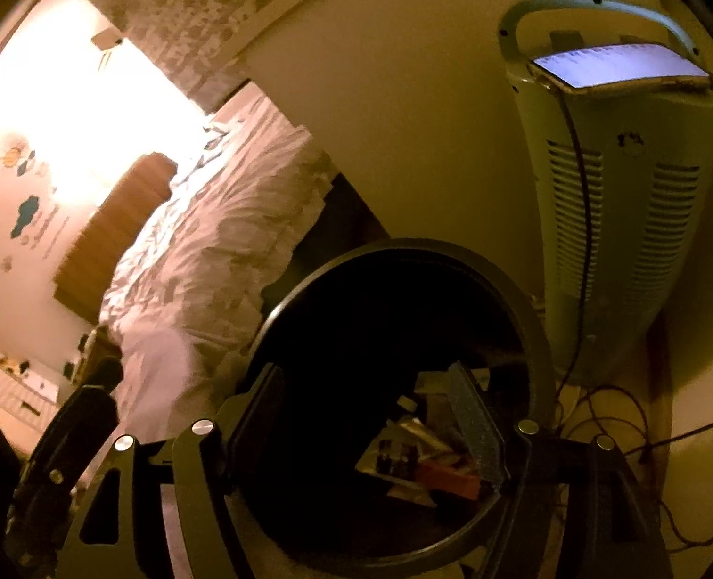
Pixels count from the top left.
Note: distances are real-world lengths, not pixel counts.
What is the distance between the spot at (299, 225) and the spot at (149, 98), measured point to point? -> 221.6 cm
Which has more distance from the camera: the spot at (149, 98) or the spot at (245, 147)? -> the spot at (149, 98)
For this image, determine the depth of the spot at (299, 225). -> 69.3 cm
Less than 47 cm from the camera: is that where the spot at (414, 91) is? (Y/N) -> Y
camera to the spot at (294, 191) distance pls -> 68.6 cm
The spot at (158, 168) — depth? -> 204.6 cm
